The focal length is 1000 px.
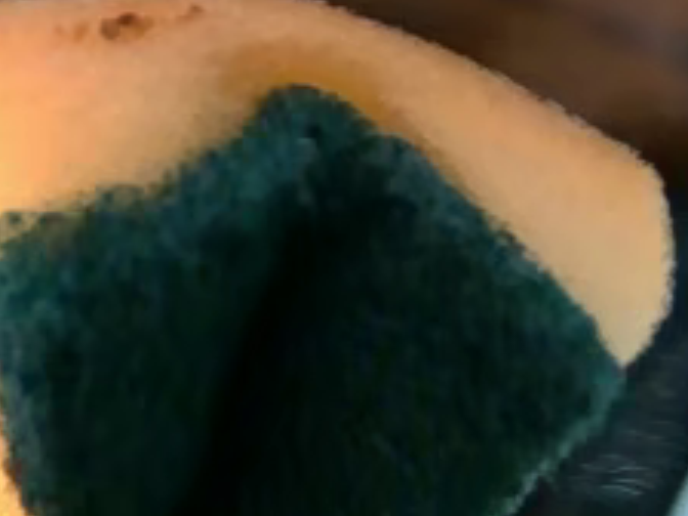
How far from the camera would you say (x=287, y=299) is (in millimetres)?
68

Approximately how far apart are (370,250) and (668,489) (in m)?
0.131

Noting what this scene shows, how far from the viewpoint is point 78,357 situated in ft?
0.194

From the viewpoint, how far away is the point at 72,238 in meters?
0.059

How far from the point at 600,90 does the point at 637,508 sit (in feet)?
0.235

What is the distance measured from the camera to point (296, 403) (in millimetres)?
68

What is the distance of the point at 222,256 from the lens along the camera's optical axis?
2.51 inches

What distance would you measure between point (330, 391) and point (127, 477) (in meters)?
0.015

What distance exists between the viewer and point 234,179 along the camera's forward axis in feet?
0.211

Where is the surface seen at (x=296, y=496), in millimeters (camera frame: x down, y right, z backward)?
(16, -3, -69)

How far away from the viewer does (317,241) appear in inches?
2.66

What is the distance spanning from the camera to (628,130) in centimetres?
16.9

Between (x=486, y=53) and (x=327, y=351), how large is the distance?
11.4 cm

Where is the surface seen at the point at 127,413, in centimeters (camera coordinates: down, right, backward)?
(1.0, -1.4, -6.2)

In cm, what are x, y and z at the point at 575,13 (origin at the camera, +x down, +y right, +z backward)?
(-3.8, 3.5, -16.7)

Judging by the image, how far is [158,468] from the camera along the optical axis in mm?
64
